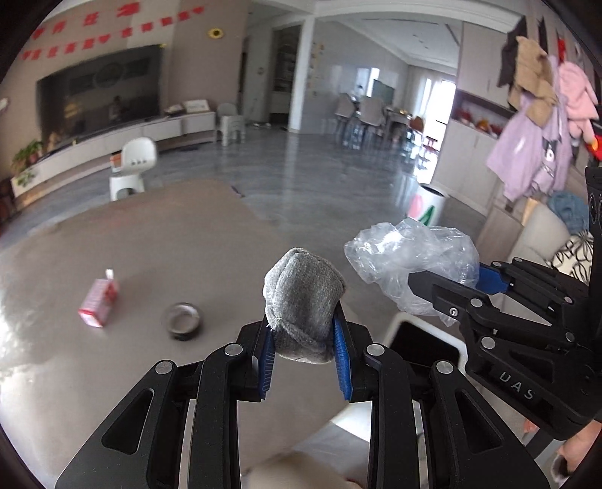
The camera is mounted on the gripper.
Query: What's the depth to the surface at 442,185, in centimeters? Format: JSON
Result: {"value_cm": 215.9}
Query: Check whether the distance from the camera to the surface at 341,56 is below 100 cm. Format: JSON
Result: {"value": false}
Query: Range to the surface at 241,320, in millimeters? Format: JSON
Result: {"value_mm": 268}
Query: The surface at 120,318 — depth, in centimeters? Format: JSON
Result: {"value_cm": 22.9}
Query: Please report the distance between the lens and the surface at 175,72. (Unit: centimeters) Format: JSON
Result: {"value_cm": 174.7}
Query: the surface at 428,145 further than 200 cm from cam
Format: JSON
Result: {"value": true}
